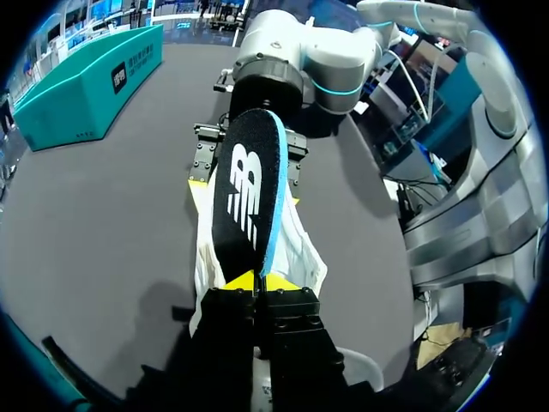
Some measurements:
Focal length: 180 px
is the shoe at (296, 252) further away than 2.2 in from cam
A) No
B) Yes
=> B
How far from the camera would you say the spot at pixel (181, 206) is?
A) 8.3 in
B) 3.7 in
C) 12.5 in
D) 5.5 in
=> A
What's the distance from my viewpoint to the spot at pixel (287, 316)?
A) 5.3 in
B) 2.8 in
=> B
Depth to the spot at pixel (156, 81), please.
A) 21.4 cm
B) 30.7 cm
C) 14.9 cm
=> B
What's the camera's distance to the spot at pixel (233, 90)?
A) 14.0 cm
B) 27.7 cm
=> A
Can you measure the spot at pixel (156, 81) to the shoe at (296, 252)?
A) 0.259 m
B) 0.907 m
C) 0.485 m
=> C
